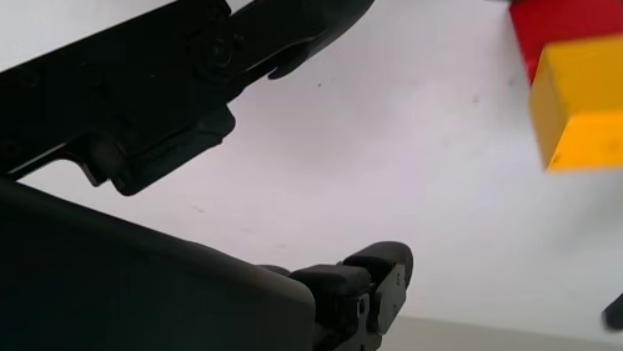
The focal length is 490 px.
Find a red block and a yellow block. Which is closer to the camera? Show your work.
Red block: pixel (583, 9), depth ≈ 24.8 cm
Yellow block: pixel (597, 96), depth ≈ 21.5 cm
Compare the depths: 21.5 < 24.8
Answer: yellow block
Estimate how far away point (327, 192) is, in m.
0.482
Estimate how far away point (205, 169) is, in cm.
46.6
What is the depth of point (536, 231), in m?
0.507
